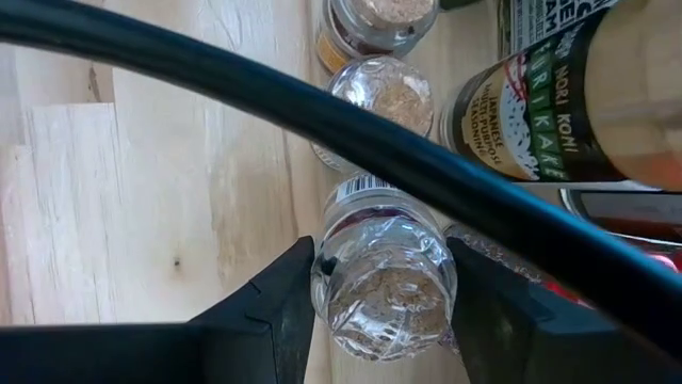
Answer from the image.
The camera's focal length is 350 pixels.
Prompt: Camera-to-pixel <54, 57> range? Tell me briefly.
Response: 7.1 in, roughly.

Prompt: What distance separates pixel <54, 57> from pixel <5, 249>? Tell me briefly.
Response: Best guess: 4.1 in.

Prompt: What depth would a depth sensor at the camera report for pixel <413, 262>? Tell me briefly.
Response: Depth: 3.1 in.

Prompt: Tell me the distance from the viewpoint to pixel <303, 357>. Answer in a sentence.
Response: I'd say 3.3 in.

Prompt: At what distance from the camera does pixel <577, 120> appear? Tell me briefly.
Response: Somewhere near 3.9 in.

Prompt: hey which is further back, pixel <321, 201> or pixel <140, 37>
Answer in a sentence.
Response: It would be pixel <321, 201>.

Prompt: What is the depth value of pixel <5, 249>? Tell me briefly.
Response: 7.0 in or so.

